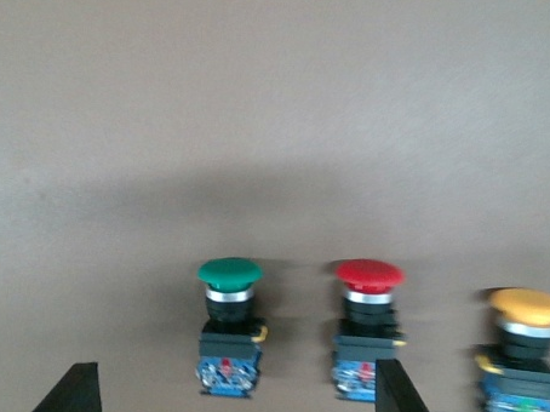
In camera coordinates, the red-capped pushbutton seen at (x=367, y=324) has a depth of 26.5 cm.
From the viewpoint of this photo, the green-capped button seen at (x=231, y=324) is 27.6 cm away.
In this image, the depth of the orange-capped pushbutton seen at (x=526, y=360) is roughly 25.9 cm.
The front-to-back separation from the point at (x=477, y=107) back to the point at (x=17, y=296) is 4.6 cm.
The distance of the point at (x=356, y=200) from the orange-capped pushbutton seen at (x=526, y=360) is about 12.8 cm.
